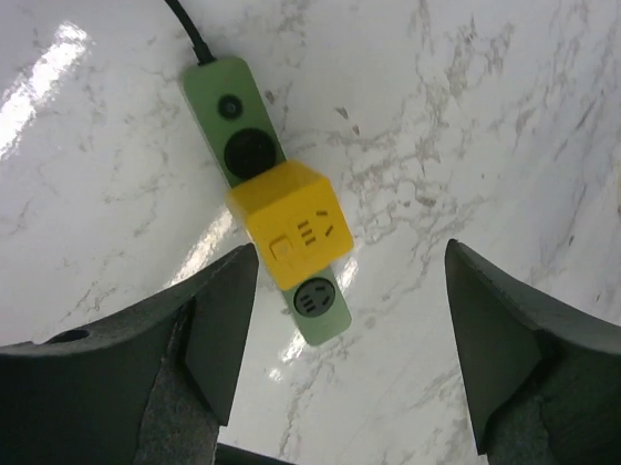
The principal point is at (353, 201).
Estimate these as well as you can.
**Question:** Describe the yellow cube adapter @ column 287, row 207's position with the gripper's fingertips as the reference point: three values x, y, z in m, camera axes x right, y down, z forward.
**Answer:** -0.039, -0.015, 0.116

**Question:** Find the displacement vector from the gripper fingertips to the green socket strip, in m, with components along the camera axes, x right, y down, z forward.
**Answer:** -0.087, -0.092, 0.139

